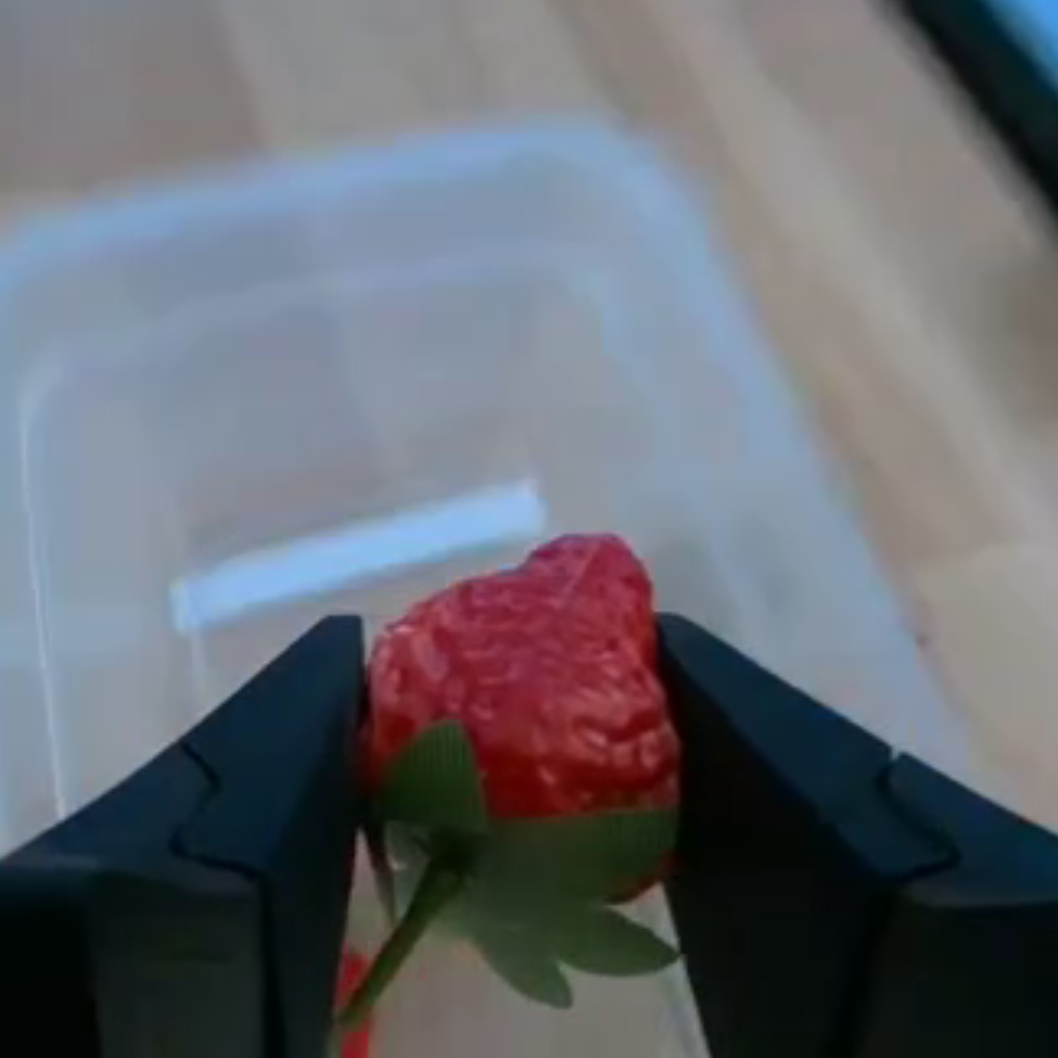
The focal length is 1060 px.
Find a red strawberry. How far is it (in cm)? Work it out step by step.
Pixel: (512, 655)
Endpoints: (370, 691), (655, 668)
Size in pixels = sqrt((655 - 370)^2 + (691 - 668)^2) = 286 px
Physical size: about 2.4 cm
Depth = focal length * physical size / size in pixels = 1060 * 2.4 / 286 = 8.9 cm
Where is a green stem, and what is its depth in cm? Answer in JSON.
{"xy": [441, 883], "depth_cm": 8.6}
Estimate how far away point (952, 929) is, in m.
0.055
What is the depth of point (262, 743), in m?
0.075
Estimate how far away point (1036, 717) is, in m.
0.223
